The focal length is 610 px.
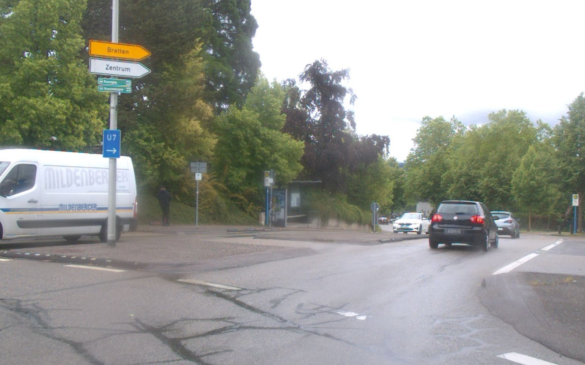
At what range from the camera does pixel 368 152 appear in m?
48.9

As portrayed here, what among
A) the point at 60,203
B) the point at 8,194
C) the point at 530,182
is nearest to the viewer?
the point at 8,194

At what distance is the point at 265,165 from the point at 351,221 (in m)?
15.1

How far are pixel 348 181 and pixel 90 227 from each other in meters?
39.3

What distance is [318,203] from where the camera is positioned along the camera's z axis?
4506cm

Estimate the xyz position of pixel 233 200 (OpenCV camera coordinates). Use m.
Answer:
(-3.64, 1.06, 37.99)

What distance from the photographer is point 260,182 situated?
39020 mm

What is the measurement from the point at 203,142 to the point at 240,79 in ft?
51.3

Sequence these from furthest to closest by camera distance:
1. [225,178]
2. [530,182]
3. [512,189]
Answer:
[512,189]
[530,182]
[225,178]

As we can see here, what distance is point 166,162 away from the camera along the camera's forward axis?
107ft

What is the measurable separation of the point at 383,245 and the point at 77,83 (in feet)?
46.7

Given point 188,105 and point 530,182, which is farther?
point 530,182

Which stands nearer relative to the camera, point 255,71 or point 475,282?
point 475,282

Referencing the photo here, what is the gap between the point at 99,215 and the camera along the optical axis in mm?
16924

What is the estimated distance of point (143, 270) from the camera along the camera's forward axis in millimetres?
11384

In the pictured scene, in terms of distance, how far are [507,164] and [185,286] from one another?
73088 millimetres

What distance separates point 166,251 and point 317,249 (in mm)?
4849

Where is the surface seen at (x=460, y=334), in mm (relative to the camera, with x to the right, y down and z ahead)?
(1749, 1515, 6428)

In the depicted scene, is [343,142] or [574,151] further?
[574,151]

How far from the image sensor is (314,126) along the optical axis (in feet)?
158

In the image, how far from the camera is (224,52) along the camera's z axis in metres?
45.3

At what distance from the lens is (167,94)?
30165 millimetres

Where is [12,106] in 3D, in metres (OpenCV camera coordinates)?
(-10.73, -2.78, 23.42)
